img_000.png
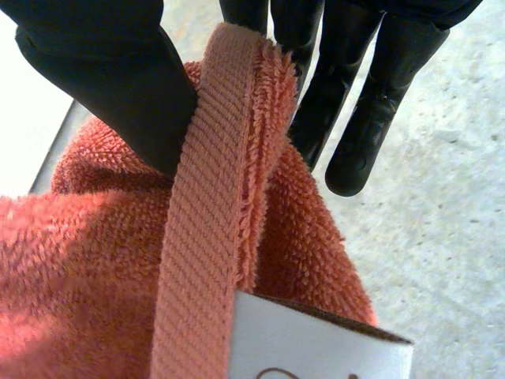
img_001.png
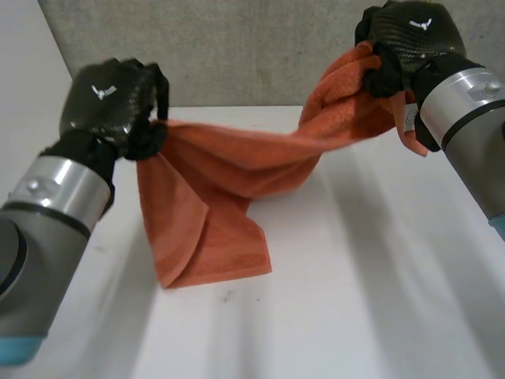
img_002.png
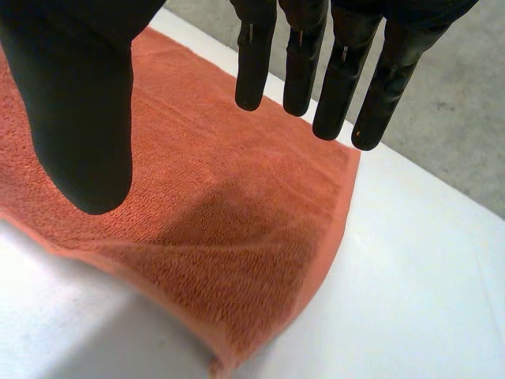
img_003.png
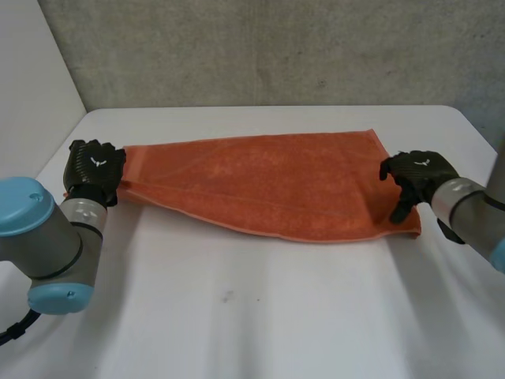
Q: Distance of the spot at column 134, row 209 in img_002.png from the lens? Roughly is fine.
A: The depth of the spot at column 134, row 209 in img_002.png is 28 cm.
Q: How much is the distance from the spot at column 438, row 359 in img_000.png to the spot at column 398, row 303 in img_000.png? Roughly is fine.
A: The spot at column 398, row 303 in img_000.png lies at a distance from the spot at column 438, row 359 in img_000.png of about 11 cm.
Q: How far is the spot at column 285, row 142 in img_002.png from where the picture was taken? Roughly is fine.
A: The camera is separated from the spot at column 285, row 142 in img_002.png by 46 cm.
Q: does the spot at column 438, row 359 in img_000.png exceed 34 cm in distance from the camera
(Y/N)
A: Y
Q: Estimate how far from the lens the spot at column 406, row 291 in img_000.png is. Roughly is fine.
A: Looking through the camera, the spot at column 406, row 291 in img_000.png is about 55 cm away.
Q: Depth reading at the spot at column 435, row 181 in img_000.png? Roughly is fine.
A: The distance from the camera to the spot at column 435, row 181 in img_000.png is 56 cm.
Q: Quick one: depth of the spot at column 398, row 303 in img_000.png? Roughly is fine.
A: The estimated depth of the spot at column 398, row 303 in img_000.png from the camera is 55 cm.
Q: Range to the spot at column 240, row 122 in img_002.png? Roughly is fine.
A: The spot at column 240, row 122 in img_002.png appears at a camera distance of 45 cm.
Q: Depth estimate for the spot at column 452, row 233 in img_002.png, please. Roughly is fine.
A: The spot at column 452, row 233 in img_002.png lies at roughly 46 cm from the camera.
